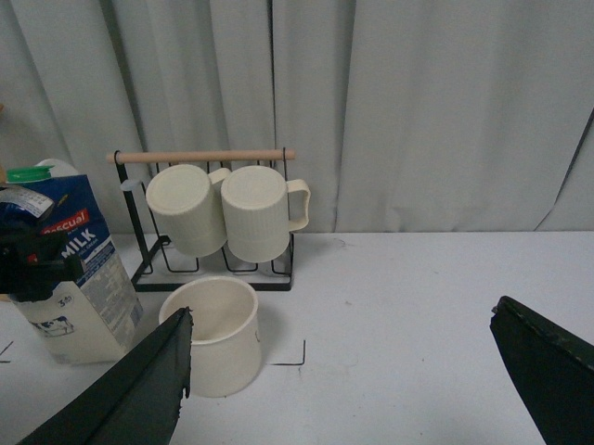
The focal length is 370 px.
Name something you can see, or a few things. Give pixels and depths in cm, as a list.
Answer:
- milk [88, 288]: 34.3 cm

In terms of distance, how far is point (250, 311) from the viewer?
1.244 ft

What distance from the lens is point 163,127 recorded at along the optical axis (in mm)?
540

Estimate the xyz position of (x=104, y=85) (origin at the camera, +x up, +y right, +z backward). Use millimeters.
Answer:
(188, -256, -486)

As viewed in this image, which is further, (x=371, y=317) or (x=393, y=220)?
(x=393, y=220)

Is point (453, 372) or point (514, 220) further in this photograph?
point (514, 220)

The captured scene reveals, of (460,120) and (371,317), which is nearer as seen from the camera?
(371,317)

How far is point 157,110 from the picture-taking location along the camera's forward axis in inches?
20.76

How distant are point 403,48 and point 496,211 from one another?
1.012 ft

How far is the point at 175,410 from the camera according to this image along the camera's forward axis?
88 millimetres

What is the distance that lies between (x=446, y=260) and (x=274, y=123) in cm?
32.5

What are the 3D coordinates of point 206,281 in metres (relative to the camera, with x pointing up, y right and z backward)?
(-0.058, -0.096, -0.393)

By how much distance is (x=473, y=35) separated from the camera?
17.51 inches

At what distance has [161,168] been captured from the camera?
513 mm

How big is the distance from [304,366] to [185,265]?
9.87 inches

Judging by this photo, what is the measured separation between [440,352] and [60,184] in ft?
1.357

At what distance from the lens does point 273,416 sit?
350 mm

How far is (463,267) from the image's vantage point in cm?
54.1
